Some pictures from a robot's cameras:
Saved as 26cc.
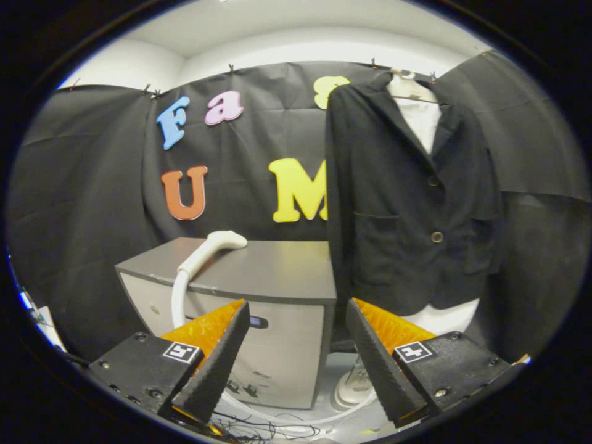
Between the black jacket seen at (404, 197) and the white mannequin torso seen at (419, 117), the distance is 0.23 metres.
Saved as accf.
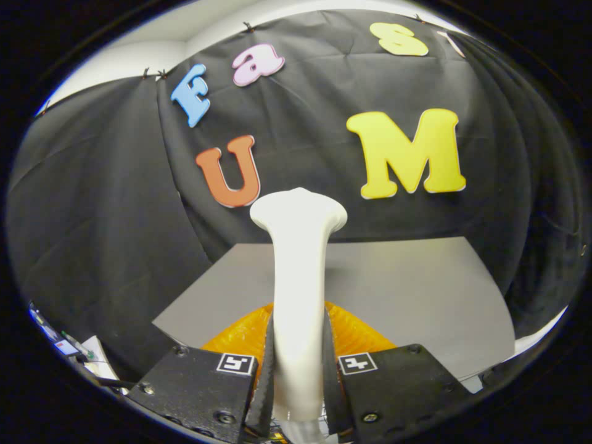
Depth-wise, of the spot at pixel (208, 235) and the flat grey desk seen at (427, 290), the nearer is the flat grey desk seen at (427, 290).
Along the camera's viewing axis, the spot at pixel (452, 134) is 0.43 metres out.
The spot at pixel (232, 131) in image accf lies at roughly 0.61 metres from the camera.
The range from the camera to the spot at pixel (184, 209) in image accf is 0.79 metres.
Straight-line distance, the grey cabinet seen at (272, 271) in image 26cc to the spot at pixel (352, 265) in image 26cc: 0.17 metres.
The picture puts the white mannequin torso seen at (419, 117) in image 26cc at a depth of 0.32 metres.
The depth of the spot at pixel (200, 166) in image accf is 0.70 metres.
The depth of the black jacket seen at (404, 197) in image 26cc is 0.34 metres.
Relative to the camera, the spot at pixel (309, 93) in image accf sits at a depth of 0.49 metres.
